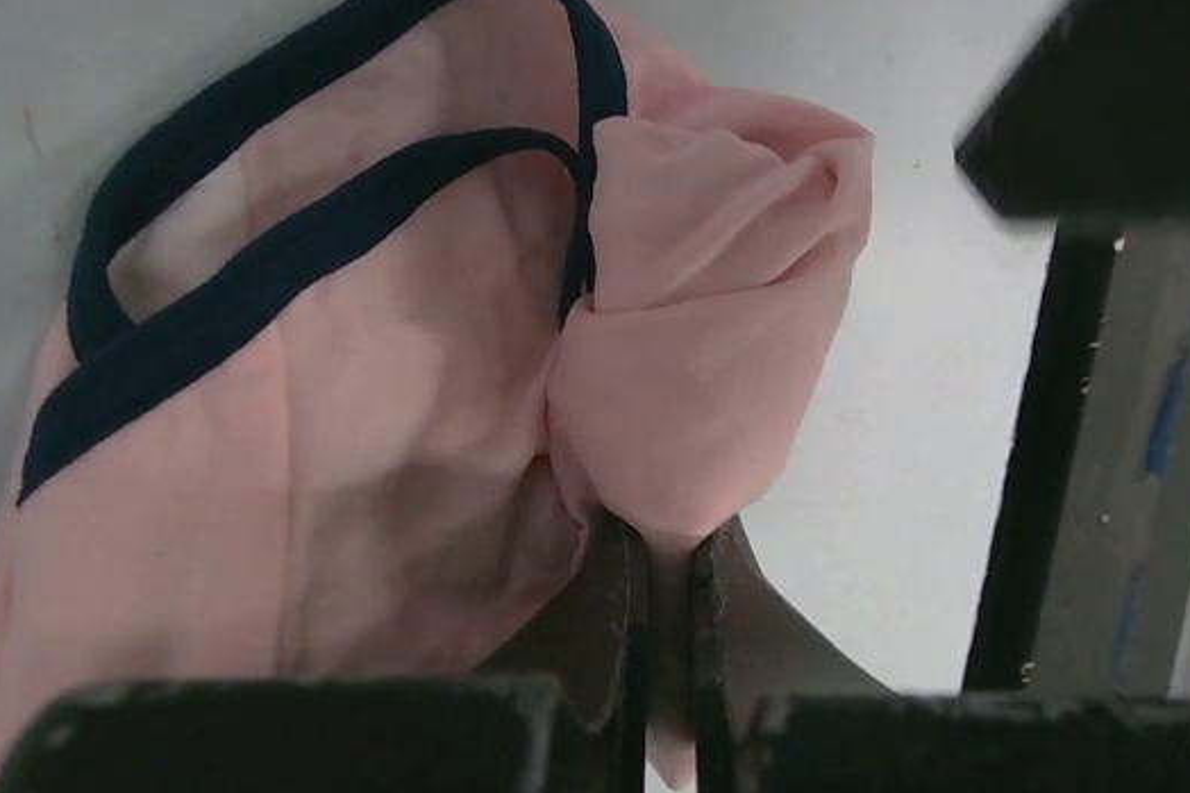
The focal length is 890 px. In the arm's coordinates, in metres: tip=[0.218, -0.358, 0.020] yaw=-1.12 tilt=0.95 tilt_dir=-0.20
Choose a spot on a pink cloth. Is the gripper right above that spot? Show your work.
Pink cloth: pixel (366, 494)
Spot straight below the gripper: (618, 507)
Offset right in the picture ≈ -0.050 m
Offset up in the picture ≈ 0.014 m
Picture right, in the arm's axes = (cos(yaw), sin(yaw)) = (cos(-1.12), sin(-1.12)) = (0.436, -0.900)
Picture up, in the arm's axes = (-sin(yaw), cos(yaw)) = (0.900, 0.436)
Move = offset right × picture right + offset up × picture up = -0.050 × (0.436, -0.900) + 0.014 × (0.900, 0.436) = (-0.009, 0.051) m
Target = tip + move = (0.218, -0.358) + (-0.009, 0.051) = (0.209, -0.307) m
Length of the move = √((-0.009)² + 0.051²) = 0.052 m
Lined up (within 0.02 m)? 0.052 ≥ 0.02, so no
